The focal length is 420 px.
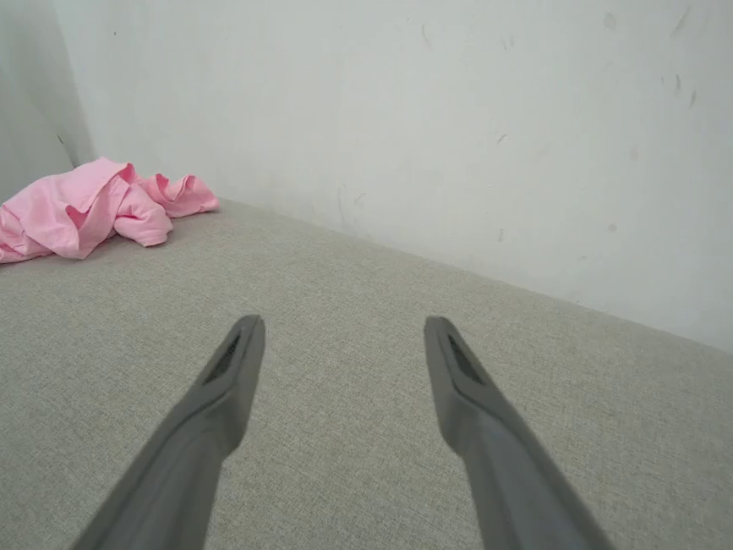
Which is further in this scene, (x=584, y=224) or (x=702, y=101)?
(x=584, y=224)

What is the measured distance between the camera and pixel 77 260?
424 millimetres

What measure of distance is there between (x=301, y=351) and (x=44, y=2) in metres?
1.05

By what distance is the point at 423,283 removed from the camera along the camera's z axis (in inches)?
16.91

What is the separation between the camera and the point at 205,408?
8.0 cm

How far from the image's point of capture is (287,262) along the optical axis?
1.432ft

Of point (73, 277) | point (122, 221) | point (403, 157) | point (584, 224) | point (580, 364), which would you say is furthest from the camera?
point (403, 157)

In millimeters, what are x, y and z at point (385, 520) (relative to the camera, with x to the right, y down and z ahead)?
(10, 127, 217)

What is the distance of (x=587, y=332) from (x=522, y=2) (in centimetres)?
35.3

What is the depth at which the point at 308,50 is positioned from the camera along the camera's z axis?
599mm

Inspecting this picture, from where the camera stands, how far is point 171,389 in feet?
0.91

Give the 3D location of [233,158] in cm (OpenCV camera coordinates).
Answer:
(-24.8, -21.7, 76.9)

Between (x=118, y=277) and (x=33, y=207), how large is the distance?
13.9cm

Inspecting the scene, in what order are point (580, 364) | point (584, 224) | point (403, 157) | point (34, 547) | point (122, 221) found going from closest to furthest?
point (34, 547), point (580, 364), point (122, 221), point (584, 224), point (403, 157)

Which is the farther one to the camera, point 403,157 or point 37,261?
point 403,157

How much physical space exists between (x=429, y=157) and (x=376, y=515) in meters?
0.47

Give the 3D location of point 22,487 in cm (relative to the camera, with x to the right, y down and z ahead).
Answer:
(-19.9, 12.4, 22.7)

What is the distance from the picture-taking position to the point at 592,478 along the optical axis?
9.54 inches

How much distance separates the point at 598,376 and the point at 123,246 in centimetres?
47.6

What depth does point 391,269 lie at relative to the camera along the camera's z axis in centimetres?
45.2

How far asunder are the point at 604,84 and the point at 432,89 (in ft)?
0.64

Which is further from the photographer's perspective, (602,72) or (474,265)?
(474,265)

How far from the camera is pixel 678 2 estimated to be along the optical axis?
0.39 metres
